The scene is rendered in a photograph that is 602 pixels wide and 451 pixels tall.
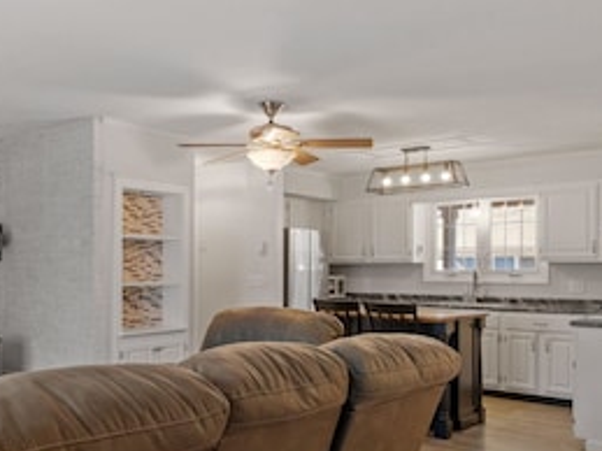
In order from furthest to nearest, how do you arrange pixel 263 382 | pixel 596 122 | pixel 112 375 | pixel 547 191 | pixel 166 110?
pixel 547 191 → pixel 596 122 → pixel 166 110 → pixel 263 382 → pixel 112 375

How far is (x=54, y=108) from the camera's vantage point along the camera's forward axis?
16.0 ft

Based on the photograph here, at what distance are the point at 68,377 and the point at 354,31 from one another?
258cm

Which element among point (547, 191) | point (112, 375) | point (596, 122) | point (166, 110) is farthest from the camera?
point (547, 191)

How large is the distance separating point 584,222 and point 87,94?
5.05 m

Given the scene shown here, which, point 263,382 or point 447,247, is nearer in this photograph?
point 263,382

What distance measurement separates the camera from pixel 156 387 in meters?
1.59

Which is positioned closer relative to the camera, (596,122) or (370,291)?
(596,122)

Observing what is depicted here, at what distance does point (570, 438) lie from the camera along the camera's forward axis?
223 inches

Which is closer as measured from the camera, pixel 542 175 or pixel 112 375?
pixel 112 375

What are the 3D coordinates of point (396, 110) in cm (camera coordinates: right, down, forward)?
(66, -84, 536)

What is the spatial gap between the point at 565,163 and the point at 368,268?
2514 mm

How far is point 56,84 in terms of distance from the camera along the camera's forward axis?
4297 millimetres

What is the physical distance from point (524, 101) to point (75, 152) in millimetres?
3326

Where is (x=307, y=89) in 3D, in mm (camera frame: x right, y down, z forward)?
(18, -876, 4620)

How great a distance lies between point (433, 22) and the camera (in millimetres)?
3497

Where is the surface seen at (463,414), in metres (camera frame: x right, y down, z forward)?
(1.27, 1.54, 5.90)

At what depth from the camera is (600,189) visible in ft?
23.8

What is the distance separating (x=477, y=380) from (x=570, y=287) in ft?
6.56

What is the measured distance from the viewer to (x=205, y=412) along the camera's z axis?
5.39ft

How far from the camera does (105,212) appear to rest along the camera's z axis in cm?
526

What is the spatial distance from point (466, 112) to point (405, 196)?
9.60 ft

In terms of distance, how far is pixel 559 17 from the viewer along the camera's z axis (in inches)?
139
